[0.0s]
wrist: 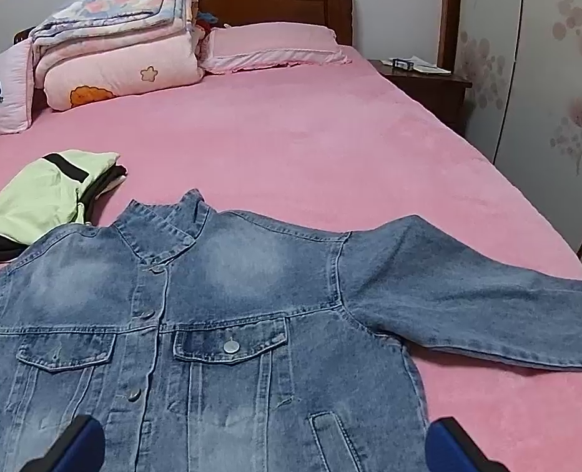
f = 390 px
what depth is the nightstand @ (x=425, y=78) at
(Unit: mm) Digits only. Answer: 1637
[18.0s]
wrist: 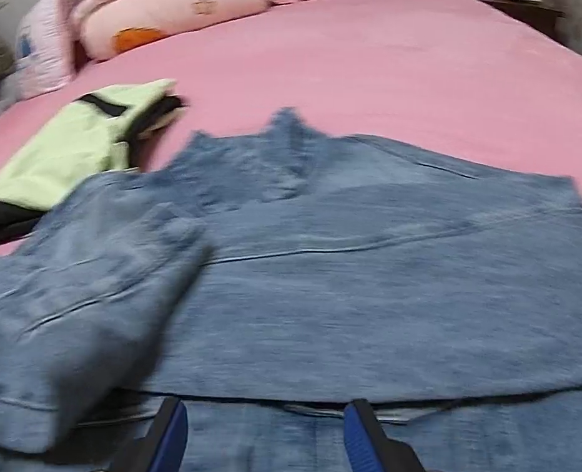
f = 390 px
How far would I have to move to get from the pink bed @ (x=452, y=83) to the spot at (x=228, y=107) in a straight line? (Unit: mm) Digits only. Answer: 314
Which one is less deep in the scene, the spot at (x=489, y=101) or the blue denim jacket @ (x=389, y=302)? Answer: blue denim jacket @ (x=389, y=302)
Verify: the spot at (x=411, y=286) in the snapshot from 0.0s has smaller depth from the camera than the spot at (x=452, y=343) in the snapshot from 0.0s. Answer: no
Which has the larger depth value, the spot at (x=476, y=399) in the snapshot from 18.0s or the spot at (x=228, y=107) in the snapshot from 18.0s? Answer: spot at (x=228, y=107) in the snapshot from 18.0s
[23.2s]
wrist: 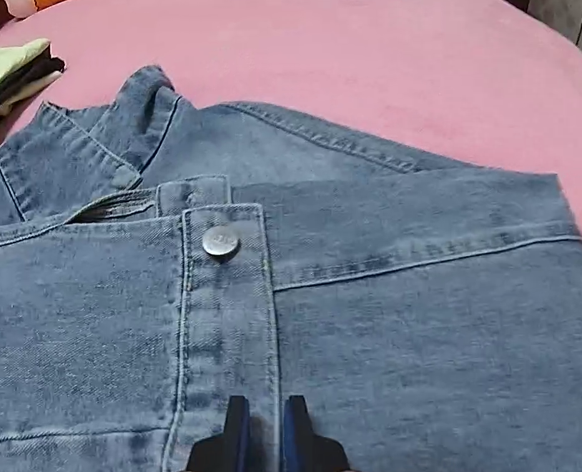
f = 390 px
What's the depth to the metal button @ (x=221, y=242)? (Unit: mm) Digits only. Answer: 175
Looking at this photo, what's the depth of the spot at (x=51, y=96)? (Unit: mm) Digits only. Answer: 342
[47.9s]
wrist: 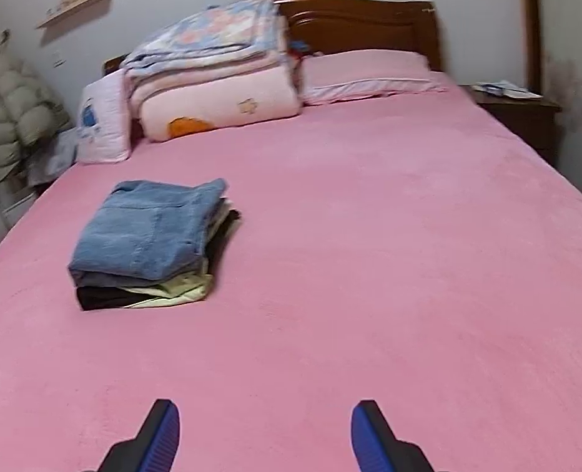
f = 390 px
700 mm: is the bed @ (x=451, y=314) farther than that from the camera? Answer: no
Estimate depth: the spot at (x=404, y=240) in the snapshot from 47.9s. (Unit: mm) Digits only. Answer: 640
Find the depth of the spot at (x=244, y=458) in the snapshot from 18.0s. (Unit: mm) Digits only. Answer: 164
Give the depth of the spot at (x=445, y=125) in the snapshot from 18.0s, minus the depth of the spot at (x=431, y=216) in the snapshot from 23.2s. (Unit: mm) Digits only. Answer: 205
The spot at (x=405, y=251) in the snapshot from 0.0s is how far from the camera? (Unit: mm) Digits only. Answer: 459
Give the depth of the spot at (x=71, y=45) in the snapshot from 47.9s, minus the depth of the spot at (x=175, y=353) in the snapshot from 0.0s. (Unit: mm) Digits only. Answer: 1473
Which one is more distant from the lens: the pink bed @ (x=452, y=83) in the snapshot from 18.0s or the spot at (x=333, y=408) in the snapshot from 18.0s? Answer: pink bed @ (x=452, y=83) in the snapshot from 18.0s
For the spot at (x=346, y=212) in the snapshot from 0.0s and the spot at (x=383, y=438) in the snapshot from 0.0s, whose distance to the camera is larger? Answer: spot at (x=346, y=212) in the snapshot from 0.0s
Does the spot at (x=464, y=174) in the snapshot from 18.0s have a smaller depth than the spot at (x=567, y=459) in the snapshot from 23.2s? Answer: no
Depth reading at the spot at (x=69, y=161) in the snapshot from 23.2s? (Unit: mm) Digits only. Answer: 228
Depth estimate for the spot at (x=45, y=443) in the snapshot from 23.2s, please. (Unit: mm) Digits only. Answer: 105
